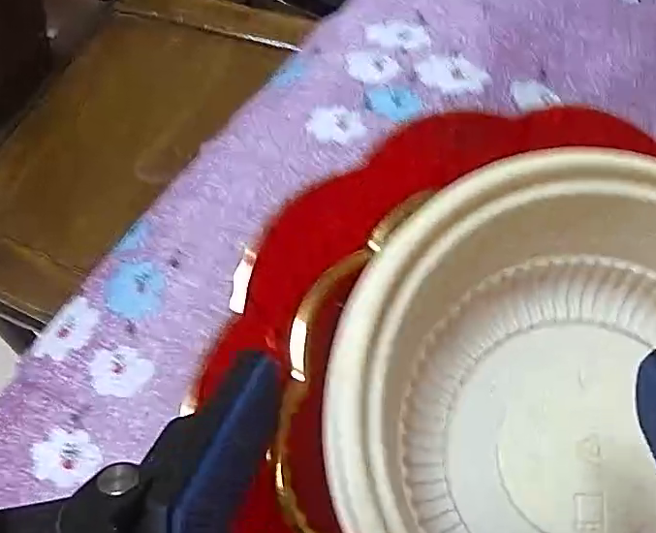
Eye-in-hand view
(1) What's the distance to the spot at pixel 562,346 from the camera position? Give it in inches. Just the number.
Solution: 6.3
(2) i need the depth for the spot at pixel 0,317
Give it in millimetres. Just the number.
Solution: 621
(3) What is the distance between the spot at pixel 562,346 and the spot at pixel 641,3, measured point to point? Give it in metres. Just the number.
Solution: 0.236
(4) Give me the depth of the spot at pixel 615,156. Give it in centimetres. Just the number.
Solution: 14.4
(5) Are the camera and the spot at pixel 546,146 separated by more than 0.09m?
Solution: Yep.
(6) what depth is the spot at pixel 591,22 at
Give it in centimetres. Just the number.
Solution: 25.8
